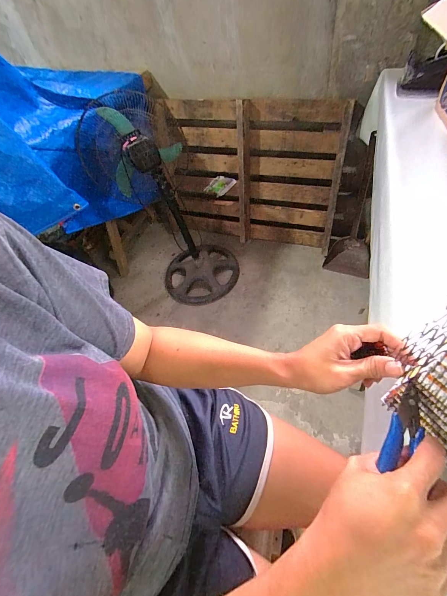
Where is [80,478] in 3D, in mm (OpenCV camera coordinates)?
(-101, 128, 226)

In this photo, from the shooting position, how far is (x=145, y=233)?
62.71 inches

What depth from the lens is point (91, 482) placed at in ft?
0.764

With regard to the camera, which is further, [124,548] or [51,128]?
[51,128]

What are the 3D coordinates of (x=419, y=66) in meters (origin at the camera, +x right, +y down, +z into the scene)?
(0.603, -0.715, 0.686)

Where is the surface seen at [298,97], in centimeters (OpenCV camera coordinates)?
(33.8, -89.7, 106.2)

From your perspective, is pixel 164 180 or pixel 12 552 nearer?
pixel 12 552

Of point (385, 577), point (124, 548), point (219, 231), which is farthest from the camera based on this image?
point (219, 231)

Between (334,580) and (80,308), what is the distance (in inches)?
10.93

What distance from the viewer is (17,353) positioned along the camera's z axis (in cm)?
19.4

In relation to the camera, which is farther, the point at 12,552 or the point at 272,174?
the point at 272,174

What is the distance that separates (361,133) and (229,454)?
3.994 ft

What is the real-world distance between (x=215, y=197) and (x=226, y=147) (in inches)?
11.54

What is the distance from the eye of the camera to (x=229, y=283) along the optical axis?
1.441 m

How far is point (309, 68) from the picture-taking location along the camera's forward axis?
0.977 m

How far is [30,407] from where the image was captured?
19.1 centimetres

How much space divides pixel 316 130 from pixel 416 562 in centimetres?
137.5

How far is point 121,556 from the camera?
25.4cm

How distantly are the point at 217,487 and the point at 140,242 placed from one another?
142.6 cm

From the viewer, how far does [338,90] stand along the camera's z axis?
3.222 feet

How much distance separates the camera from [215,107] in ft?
3.973

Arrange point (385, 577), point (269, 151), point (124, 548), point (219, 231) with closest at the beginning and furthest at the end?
point (385, 577) → point (124, 548) → point (269, 151) → point (219, 231)

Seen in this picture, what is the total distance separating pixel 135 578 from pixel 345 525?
22.6cm
